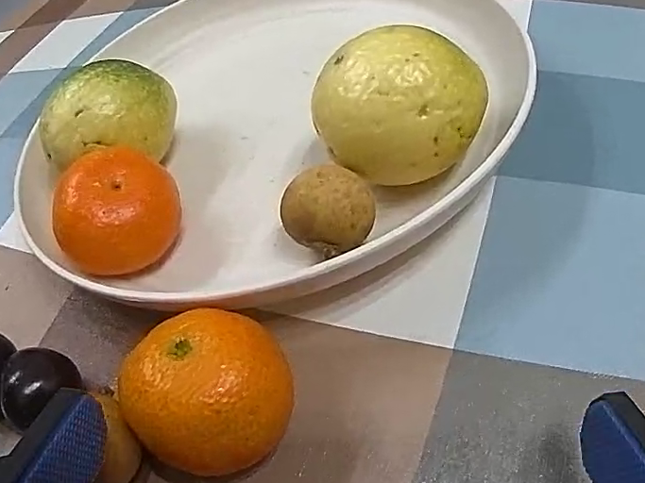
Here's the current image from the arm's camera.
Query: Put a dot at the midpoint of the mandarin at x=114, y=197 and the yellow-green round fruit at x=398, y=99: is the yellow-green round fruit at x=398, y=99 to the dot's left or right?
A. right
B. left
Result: A
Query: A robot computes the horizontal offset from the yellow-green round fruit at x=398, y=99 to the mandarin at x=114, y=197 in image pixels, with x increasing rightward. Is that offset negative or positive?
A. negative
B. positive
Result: A
